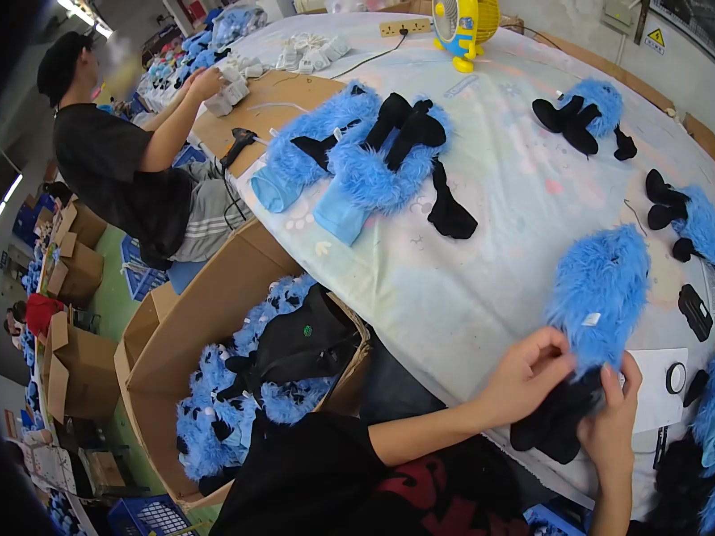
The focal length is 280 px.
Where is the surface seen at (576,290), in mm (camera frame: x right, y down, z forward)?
(198, 22, 191)

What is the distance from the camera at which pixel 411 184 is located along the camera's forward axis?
0.383m

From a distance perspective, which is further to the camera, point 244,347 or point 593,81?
point 244,347

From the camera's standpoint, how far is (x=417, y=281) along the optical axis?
1.096 feet

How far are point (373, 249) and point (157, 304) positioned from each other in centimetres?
108.1

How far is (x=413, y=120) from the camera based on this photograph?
345 millimetres

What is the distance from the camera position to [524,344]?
0.210m

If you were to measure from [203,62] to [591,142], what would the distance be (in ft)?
5.781

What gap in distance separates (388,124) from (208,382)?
0.726 metres

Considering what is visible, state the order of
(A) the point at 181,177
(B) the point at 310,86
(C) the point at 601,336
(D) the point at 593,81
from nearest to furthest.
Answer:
(C) the point at 601,336 < (D) the point at 593,81 < (B) the point at 310,86 < (A) the point at 181,177

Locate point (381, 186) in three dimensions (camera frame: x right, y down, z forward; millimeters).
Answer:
(31, -108, 350)

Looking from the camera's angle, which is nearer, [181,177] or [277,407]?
[277,407]

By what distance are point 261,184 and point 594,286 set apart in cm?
50.4

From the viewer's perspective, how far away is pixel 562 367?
6.98 inches

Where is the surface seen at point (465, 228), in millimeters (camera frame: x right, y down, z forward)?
(145, -53, 347)

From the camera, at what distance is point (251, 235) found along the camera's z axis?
1.971ft

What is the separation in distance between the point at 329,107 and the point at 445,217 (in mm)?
314

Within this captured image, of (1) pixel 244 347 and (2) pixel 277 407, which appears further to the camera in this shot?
(1) pixel 244 347

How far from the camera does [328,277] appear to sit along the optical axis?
391mm

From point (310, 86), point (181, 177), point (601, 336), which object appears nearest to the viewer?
point (601, 336)

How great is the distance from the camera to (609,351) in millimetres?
149

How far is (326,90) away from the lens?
0.567 meters

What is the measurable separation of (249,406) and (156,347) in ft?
1.054
